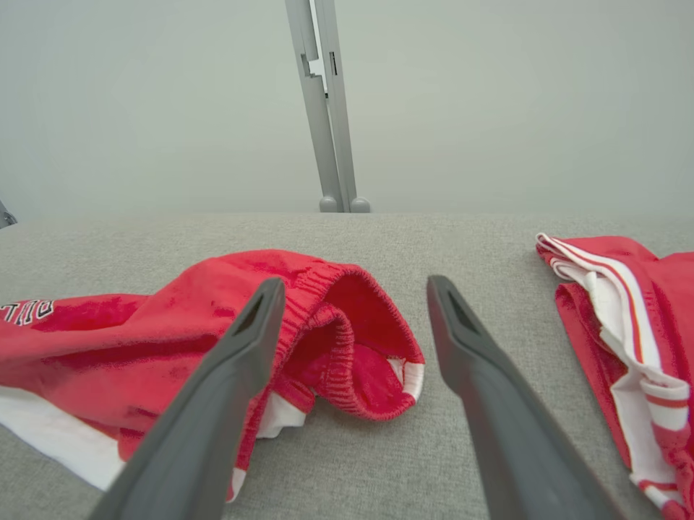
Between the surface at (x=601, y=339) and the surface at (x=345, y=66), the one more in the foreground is the surface at (x=601, y=339).
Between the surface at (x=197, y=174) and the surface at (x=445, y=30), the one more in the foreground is the surface at (x=445, y=30).
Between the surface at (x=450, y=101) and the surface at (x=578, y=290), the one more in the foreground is the surface at (x=578, y=290).
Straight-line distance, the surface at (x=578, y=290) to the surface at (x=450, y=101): 44 centimeters.
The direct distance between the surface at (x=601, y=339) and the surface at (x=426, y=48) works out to 50 centimeters.
